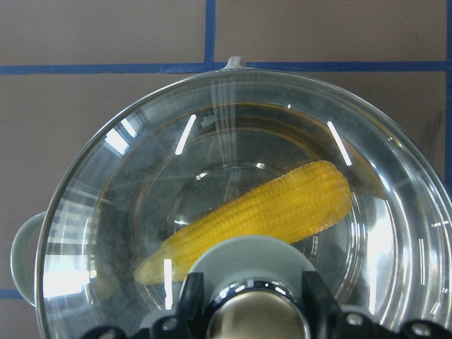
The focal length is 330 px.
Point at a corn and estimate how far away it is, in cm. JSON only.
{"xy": [299, 204], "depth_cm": 23.6}
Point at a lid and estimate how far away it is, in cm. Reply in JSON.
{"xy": [207, 138], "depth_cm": 24.7}
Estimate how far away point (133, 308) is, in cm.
22.7
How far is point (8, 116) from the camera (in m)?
0.341
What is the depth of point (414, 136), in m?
0.323
